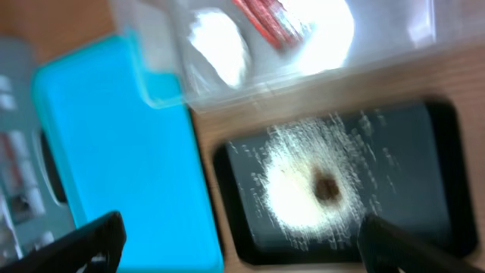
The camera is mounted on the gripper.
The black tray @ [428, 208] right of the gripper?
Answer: Yep
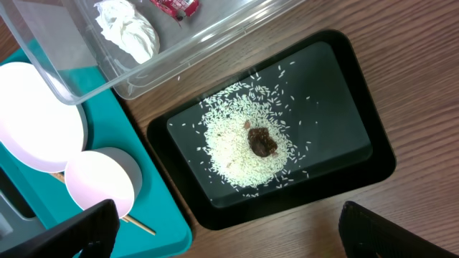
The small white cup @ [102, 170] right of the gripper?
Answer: Nope
